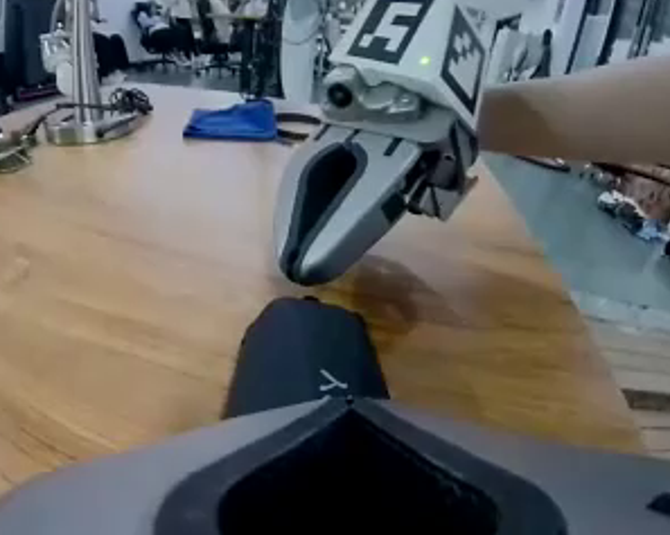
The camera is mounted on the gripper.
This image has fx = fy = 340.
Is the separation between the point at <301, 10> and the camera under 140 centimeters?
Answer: no
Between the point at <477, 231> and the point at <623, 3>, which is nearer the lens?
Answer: the point at <477, 231>
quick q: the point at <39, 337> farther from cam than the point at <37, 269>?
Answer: no
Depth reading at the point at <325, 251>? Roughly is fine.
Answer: approx. 19 centimeters
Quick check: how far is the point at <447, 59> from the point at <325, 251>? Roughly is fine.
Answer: approx. 12 centimeters
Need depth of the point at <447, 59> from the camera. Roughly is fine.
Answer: approx. 15 centimeters
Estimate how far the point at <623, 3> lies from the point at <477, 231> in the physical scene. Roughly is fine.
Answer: approx. 521 centimeters
